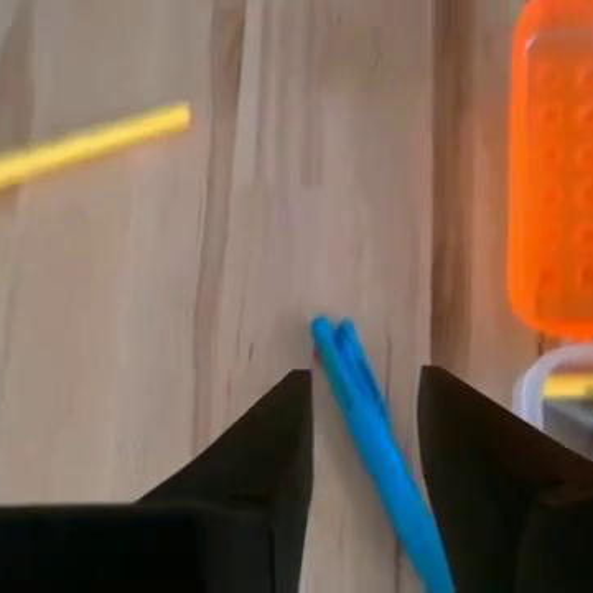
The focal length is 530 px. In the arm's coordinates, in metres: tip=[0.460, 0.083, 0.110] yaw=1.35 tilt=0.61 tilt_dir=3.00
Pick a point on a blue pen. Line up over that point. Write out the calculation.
Blue pen: pixel (379, 445)
Where the gripper would land: (351, 410)
Error right in the image ≈ 0.010 m
Error up in the image ≈ -0.013 m
Image right, in the arm's axes = (cos(yaw), sin(yaw)) = (cos(1.35), sin(1.35)) = (0.219, 0.976)
Image up, in the arm's axes = (-sin(yaw), cos(yaw)) = (-0.976, 0.219)
Move = error right × image right + error up × image up = 0.010 × (0.219, 0.976) + (-0.013) × (-0.976, 0.219) = (0.015, 0.007) m
Goal = tip + move = (0.460, 0.083) + (0.015, 0.007) = (0.475, 0.090) m
Distance to move = √(0.015² + 0.007²) = 0.017 m
Already lined up (within 0.02 m)? 0.017 < 0.02, so yes
